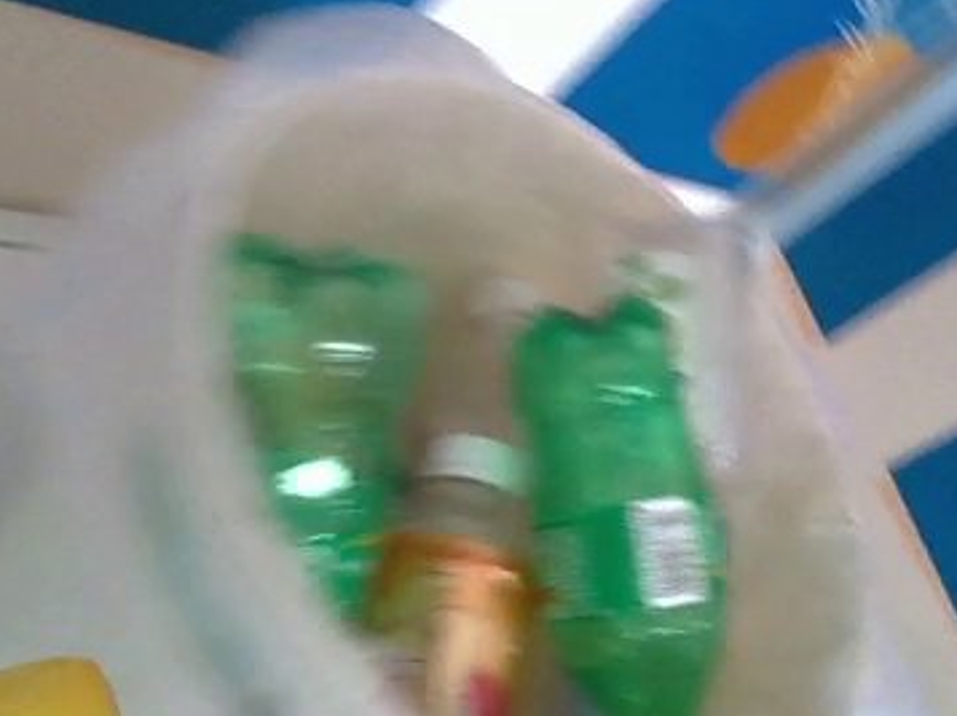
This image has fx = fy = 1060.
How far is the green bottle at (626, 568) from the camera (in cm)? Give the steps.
Actual size: about 5.5 cm
Opposite edges: (545, 583), (724, 551)
Size in the image = sqrt((724 - 545)^2 + (583 - 551)^2) = 182 px
Distance from the camera = focal length * actual size / size in the image = 1060 * 5.5 / 182 = 32.0 cm
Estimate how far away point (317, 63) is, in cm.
31.9
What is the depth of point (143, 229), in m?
0.27
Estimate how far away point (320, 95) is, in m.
0.32
